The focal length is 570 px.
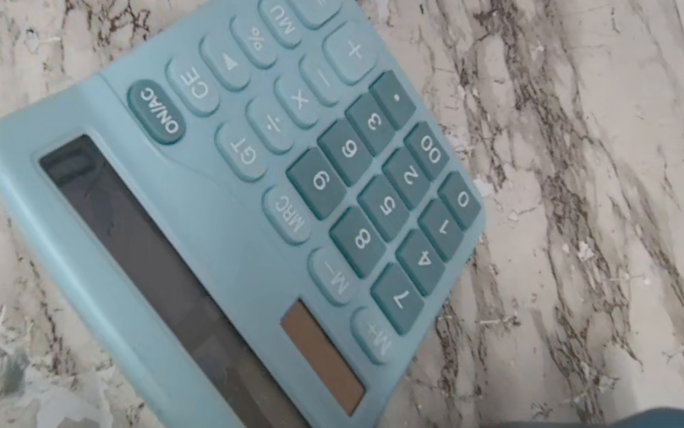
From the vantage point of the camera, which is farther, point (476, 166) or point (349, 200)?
point (476, 166)

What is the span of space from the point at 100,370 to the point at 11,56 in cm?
8.5

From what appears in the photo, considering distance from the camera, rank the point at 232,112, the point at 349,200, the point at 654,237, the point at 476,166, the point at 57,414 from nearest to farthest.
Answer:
1. the point at 57,414
2. the point at 232,112
3. the point at 349,200
4. the point at 476,166
5. the point at 654,237

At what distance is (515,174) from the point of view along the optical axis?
0.26m

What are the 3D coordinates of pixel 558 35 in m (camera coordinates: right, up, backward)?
(0.104, 0.083, -0.296)

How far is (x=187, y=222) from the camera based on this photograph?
0.14m

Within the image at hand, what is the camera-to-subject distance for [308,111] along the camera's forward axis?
6.96 inches

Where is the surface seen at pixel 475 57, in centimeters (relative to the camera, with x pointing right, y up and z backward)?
(5.7, 6.5, -25.8)

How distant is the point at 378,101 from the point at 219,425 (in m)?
0.12

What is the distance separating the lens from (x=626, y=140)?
0.31 metres

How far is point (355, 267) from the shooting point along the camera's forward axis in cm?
17.5

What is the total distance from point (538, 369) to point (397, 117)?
0.381 feet

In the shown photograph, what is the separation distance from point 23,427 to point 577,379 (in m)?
0.22

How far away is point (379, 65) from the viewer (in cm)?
20.7

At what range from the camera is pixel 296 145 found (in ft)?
0.57

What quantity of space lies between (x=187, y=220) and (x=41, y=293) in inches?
1.75

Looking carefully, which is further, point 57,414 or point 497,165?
point 497,165

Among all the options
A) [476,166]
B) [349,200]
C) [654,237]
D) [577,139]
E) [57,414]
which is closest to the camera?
[57,414]

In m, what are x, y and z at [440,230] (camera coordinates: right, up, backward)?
(0.032, -0.005, -0.203)

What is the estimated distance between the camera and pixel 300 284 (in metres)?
0.16

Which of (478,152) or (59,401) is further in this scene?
(478,152)

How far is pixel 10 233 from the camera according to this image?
0.14m

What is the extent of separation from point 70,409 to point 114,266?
52 millimetres
